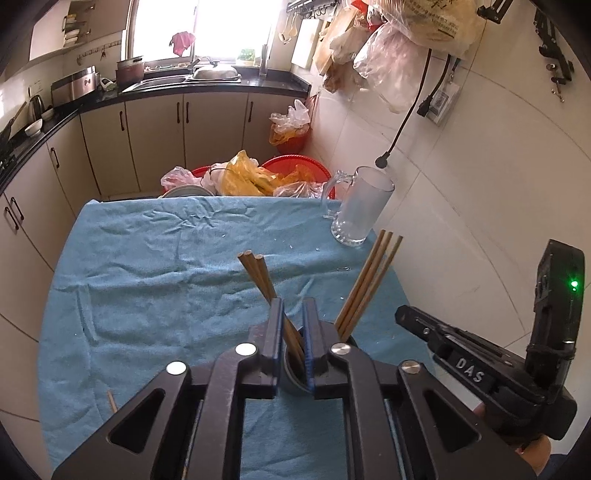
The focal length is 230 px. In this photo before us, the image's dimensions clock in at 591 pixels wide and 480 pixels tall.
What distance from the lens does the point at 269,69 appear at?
1294 mm

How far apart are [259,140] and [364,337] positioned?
1.273 m

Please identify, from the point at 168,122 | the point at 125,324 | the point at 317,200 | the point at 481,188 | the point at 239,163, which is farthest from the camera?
the point at 168,122

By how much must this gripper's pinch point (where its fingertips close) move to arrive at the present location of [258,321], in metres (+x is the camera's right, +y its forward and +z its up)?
(-0.052, 0.190, -0.076)

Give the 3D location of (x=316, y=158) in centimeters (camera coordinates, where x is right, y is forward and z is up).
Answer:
(11.1, 107.1, 43.4)

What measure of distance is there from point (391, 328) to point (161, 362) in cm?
37.2

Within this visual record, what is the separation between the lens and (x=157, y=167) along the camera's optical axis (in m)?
1.211

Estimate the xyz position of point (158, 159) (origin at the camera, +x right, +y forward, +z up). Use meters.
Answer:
(-0.849, 1.171, 0.546)

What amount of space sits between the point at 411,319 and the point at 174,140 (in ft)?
4.680

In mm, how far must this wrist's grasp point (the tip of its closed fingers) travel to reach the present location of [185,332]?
232

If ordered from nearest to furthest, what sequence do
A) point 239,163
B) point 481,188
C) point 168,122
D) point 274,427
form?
1. point 274,427
2. point 481,188
3. point 239,163
4. point 168,122

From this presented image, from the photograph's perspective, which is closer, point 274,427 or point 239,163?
point 274,427

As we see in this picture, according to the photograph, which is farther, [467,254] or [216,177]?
[216,177]

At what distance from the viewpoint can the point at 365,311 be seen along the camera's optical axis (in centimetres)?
37.2

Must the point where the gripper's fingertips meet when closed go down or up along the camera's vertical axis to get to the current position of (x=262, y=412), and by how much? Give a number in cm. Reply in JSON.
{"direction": "down", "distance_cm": 18.2}

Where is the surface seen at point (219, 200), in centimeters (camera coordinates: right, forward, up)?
(-15.9, 46.0, 9.7)

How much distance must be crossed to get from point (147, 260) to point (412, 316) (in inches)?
15.37

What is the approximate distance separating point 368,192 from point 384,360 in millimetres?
287

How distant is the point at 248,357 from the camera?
6.8cm

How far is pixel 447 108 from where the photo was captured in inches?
13.70

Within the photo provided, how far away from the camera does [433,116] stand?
394mm

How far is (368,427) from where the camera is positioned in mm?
40

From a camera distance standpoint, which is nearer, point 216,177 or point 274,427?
point 274,427

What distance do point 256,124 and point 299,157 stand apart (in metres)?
0.551

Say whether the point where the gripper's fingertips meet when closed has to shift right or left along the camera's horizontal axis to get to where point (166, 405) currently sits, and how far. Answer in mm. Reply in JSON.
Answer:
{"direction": "left", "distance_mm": 34}

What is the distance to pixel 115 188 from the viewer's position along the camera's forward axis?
120.8cm

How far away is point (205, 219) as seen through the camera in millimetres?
423
